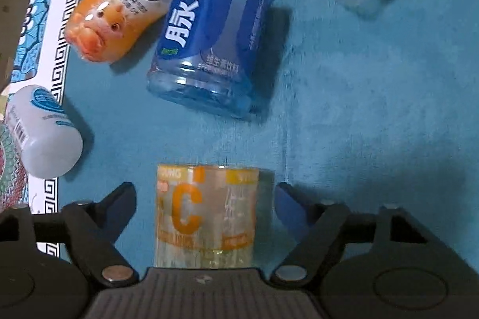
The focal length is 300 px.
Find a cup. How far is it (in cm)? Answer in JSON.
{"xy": [207, 217], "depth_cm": 13.2}
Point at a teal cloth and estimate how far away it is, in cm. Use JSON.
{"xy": [377, 112], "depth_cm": 15.7}
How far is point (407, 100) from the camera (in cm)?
14.9
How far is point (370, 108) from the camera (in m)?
0.16
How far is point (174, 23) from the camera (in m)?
0.16
